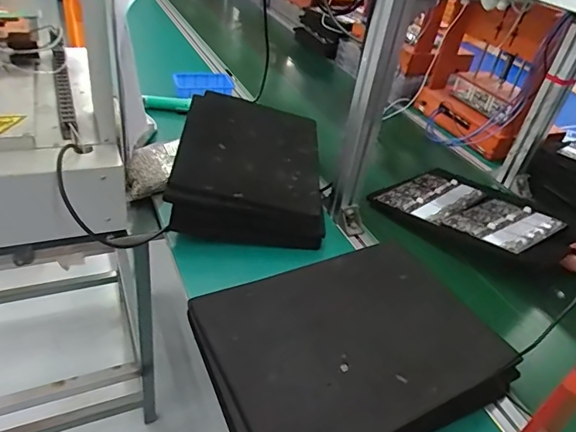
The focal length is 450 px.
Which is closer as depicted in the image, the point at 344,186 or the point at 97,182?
the point at 97,182

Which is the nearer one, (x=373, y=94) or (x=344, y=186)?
(x=373, y=94)

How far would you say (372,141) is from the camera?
770 mm

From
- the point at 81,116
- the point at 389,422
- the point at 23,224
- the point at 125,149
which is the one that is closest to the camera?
the point at 389,422

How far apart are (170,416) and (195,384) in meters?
0.10

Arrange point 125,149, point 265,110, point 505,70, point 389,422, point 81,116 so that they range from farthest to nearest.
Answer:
point 505,70
point 265,110
point 125,149
point 81,116
point 389,422

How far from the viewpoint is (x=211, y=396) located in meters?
1.30

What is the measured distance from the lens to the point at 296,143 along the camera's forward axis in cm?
87.7

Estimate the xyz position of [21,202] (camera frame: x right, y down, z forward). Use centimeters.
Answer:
(-39.1, -2.0, 66.4)

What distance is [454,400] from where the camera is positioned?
514mm

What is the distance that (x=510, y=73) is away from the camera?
1199 millimetres

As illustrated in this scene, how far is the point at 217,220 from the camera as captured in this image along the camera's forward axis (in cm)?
72.6

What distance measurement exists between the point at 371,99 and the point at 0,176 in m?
0.55

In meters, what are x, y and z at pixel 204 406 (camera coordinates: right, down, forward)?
(-0.240, 0.542, 1.293)

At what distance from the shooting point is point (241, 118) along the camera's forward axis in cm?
90.4

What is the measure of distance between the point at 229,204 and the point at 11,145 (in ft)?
1.09

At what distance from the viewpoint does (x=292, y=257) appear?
2.489 feet

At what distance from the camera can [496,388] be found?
55.9cm

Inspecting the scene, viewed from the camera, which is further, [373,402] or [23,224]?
[23,224]

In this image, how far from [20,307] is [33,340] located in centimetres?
13.2

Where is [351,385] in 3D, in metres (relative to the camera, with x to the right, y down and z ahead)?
(0.071, 0.191, 0.513)

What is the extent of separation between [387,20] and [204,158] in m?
0.36

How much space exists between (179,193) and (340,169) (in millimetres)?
292
